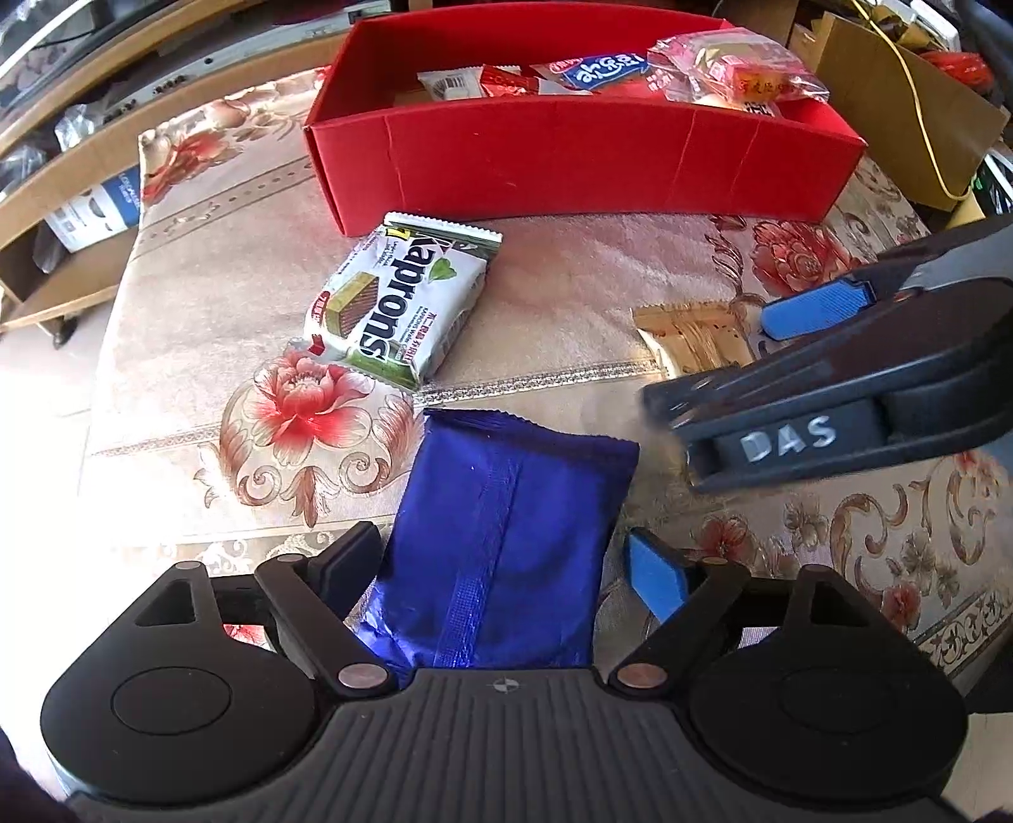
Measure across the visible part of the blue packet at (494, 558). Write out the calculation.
Physical span ≈ 6.6 cm
Opposite edges: (391, 534), (599, 583)
Span in pixels = √((599 - 391)² + (583 - 534)²) = 214 px
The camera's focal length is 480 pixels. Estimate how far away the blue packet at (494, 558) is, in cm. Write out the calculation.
Depth = focal length · physical span / span in pixels = 480 · 6.6 / 214 = 14.8 cm
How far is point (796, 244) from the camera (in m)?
0.218
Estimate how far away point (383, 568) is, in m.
0.140
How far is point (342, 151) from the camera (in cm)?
16.8
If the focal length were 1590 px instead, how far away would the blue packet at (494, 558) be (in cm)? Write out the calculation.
Depth = focal length · physical span / span in pixels = 1590 · 6.6 / 214 = 49.0 cm
